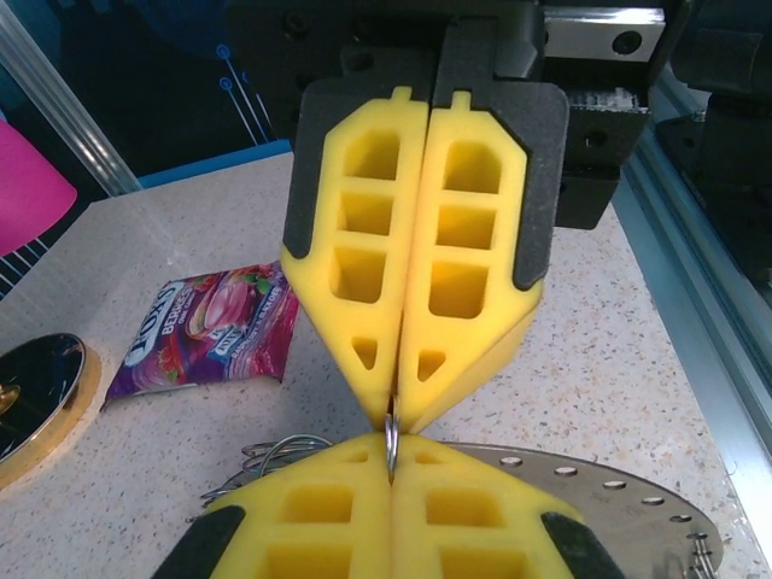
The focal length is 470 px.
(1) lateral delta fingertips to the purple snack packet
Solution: 13.5 centimeters left, roughly.
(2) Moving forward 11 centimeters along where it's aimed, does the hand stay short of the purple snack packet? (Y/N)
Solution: Y
